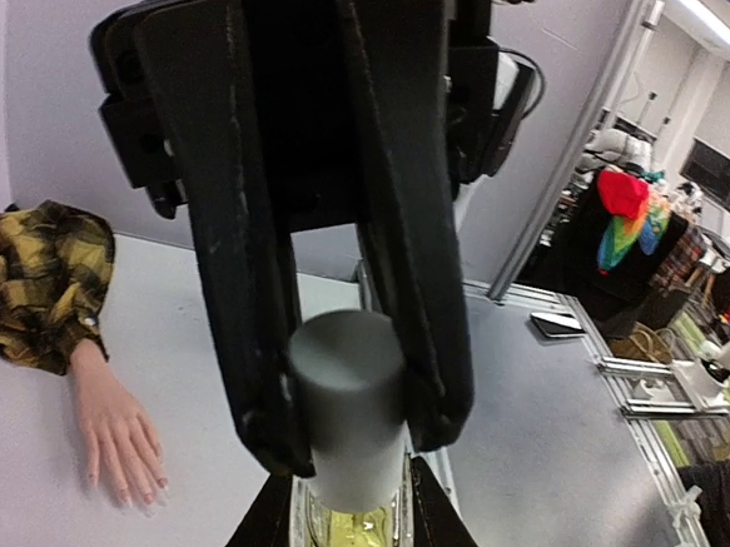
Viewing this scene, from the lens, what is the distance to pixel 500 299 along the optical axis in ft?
2.955

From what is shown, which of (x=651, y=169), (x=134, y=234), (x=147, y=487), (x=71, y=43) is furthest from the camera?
(x=651, y=169)

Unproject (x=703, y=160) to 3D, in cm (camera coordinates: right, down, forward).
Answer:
(426.0, -135.8, 406.7)

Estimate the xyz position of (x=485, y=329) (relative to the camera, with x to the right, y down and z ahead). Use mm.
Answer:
(236, 111, 812)

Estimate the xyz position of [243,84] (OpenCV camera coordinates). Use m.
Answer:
(-0.019, -0.029, 0.060)

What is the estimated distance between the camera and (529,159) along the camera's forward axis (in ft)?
2.377

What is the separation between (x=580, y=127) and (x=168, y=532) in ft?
2.836

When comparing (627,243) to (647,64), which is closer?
(627,243)

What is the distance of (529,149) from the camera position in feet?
2.338

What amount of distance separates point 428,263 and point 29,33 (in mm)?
842

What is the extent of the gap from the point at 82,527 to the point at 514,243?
0.853 meters

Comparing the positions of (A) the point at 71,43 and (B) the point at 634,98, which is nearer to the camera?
(A) the point at 71,43

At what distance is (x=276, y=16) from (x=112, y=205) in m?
0.789

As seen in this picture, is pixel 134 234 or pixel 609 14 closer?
pixel 609 14

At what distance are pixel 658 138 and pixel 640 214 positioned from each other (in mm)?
4394

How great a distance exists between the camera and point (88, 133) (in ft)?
2.041

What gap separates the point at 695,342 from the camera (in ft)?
9.303

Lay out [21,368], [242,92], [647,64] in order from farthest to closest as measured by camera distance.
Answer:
1. [647,64]
2. [21,368]
3. [242,92]

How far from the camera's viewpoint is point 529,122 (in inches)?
26.78

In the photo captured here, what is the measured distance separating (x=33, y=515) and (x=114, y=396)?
0.175 m

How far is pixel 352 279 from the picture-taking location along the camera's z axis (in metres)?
0.840

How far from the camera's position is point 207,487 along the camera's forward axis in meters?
0.418

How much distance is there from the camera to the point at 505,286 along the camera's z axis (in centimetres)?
87.9
